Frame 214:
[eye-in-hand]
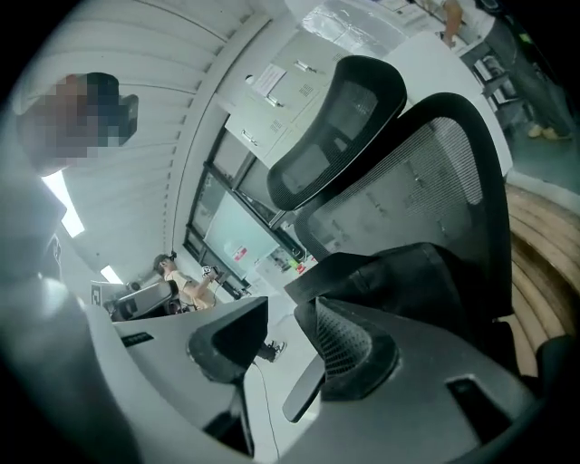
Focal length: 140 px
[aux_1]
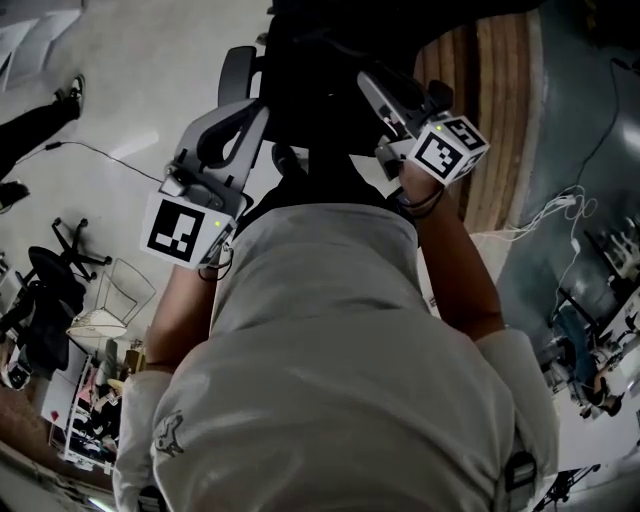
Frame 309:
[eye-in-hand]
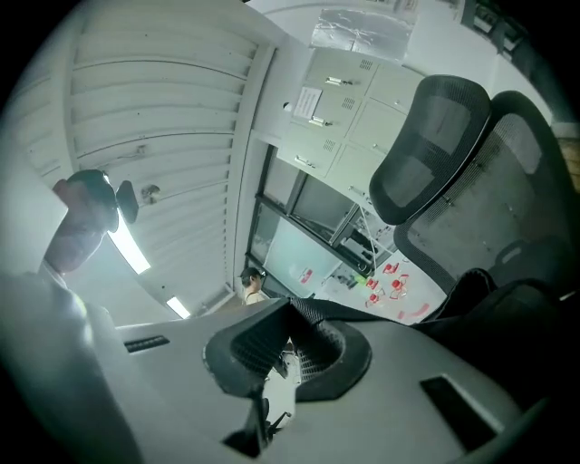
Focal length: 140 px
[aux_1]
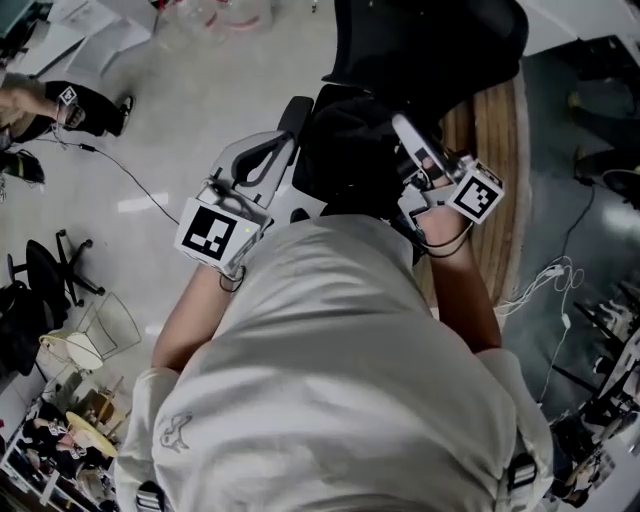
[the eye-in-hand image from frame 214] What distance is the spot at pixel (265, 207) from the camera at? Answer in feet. 6.5
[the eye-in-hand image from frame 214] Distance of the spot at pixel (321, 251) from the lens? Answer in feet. 1.4
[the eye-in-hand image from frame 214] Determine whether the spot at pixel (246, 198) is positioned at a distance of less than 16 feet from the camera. Yes.
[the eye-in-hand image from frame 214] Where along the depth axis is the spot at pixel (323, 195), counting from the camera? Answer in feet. 1.2
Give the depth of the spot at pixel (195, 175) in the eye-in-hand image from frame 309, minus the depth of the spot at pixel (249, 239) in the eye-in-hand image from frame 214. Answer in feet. -2.7
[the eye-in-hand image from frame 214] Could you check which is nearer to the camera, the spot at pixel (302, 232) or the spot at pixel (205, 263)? spot at pixel (302, 232)
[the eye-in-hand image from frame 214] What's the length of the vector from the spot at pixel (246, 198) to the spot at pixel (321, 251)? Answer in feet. 5.9
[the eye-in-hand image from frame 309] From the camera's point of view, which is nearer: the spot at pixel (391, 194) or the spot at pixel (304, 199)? spot at pixel (391, 194)
